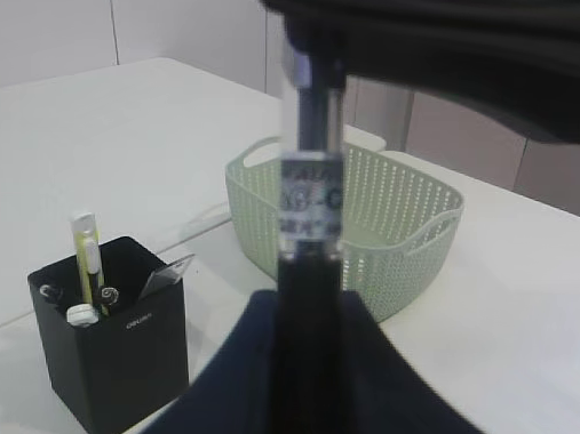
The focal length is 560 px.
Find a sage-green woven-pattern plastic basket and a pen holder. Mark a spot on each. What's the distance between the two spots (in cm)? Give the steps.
Sage-green woven-pattern plastic basket: at (402, 214), depth ≈ 56.6 cm
Pen holder: at (114, 369), depth ≈ 35.5 cm
Offset across the image ≈ 23.7 cm
Depth offset = 56.6 − 35.5 = 21.1 cm
Total distance = √(offset across the image² + depth offset²) = √(23.7² + 21.1²) = 31.7 cm
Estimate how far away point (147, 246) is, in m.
0.580
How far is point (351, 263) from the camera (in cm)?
43.5
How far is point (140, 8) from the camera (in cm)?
109.0
